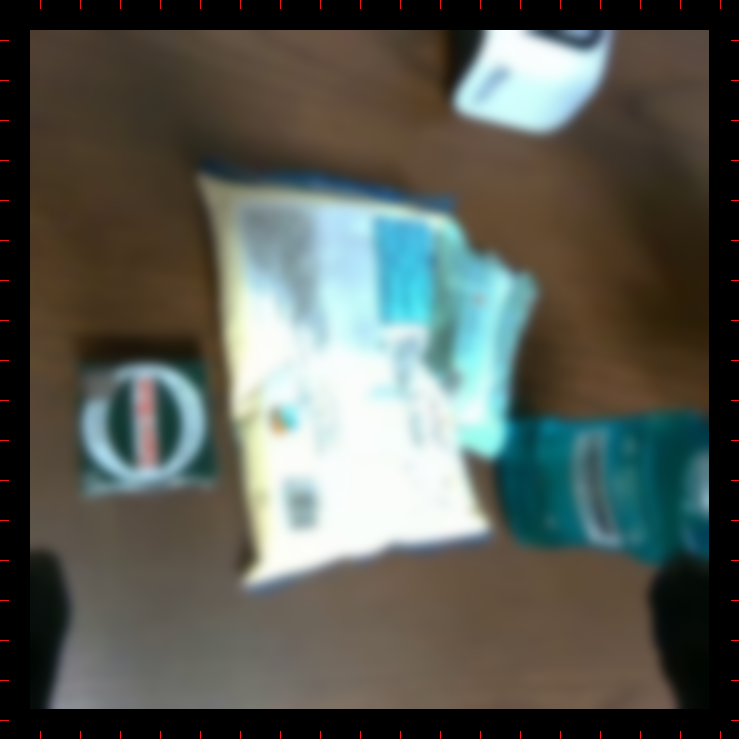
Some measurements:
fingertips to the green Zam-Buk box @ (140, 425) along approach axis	17.8 cm
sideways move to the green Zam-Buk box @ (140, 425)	10.1 cm left
